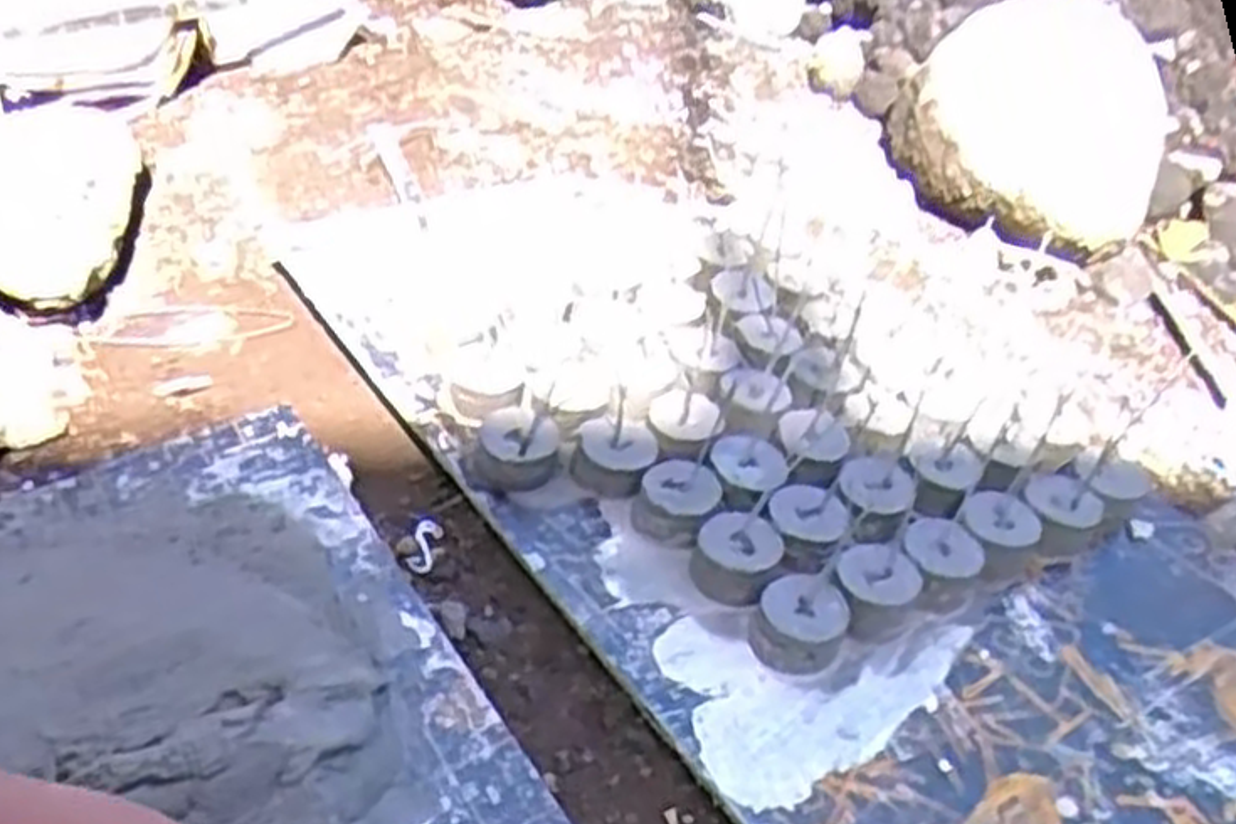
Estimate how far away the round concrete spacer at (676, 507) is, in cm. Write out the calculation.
Opposite edges: (630, 504), (722, 504)
Real span ≈ 6.1 cm
Span in the image = 722 − 630 = 92 px
Focal length ≈ 1220 px
Depth = focal length × real span ÷ span in the image = 1220 × 6.1 ÷ 92 = 80.9 cm
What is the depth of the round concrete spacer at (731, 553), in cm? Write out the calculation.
Opposite edges: (735, 510), (735, 608)
Real span ≈ 6.2 cm
Span in the image = 608 − 510 = 98 px
Depth = focal length × real span ÷ span in the image = 1220 × 6.2 ÷ 98 = 77.2 cm
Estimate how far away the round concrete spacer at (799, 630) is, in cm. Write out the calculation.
Opposite edges: (799, 573), (799, 676)
Real span ≈ 6.3 cm
Span in the image = 676 − 573 = 103 px
Depth = focal length × real span ÷ span in the image = 1220 × 6.3 ÷ 103 = 74.6 cm
